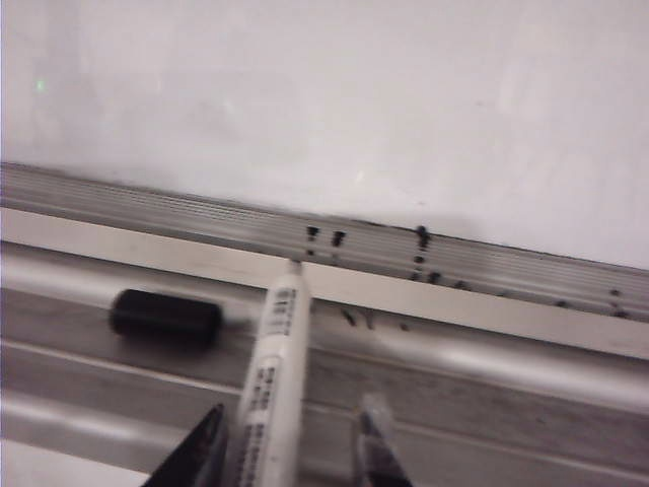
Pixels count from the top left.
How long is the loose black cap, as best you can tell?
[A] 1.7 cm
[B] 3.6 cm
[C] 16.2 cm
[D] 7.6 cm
[B]
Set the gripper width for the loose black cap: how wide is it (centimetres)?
1.4 cm.
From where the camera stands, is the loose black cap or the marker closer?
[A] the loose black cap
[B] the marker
[B]
